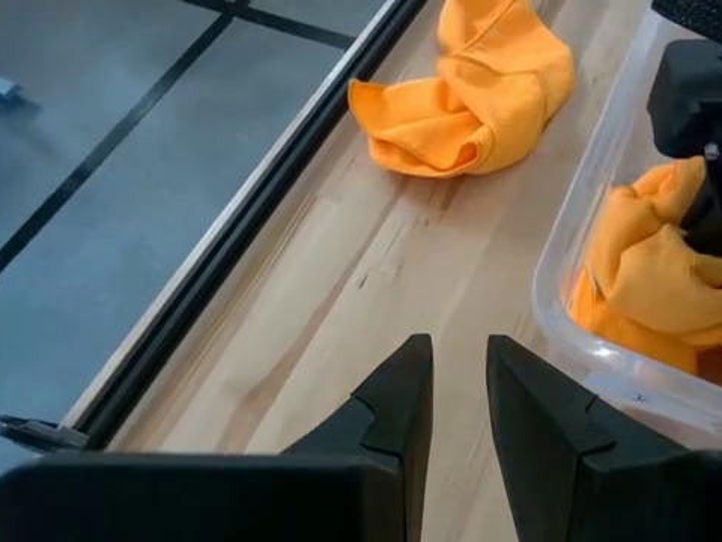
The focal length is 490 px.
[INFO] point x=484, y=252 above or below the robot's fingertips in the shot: above
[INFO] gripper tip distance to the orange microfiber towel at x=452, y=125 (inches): 13
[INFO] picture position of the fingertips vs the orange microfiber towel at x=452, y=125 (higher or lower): lower
